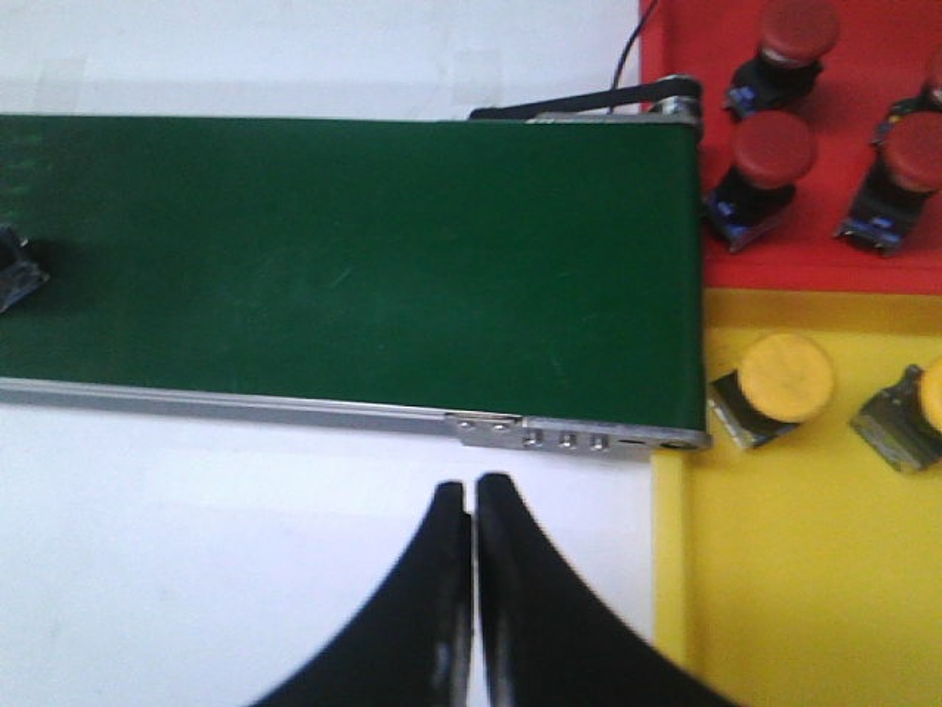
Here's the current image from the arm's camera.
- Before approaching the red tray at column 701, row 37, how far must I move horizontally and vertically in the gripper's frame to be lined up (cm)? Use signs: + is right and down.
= 13.6, -8.5
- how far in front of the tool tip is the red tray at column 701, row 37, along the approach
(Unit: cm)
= 38.1
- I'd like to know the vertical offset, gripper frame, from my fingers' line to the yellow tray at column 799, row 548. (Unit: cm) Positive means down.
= 14.4
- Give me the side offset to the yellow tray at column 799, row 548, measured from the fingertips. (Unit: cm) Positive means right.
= 15.3
